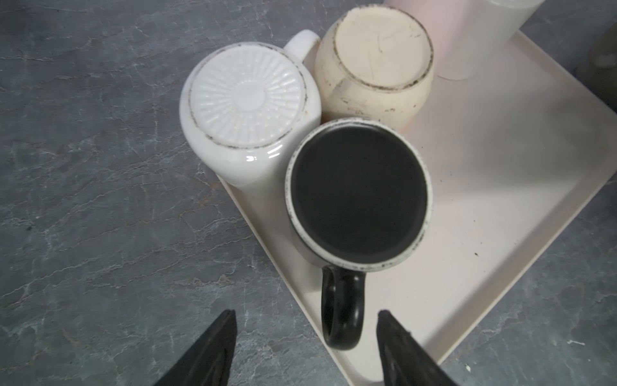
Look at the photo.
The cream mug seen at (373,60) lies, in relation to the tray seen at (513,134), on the left side of it in the image.
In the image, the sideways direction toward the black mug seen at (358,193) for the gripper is right.
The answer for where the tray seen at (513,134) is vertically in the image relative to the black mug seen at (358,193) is up.
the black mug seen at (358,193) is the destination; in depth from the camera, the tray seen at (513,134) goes closer
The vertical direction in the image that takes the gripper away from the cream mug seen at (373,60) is down.
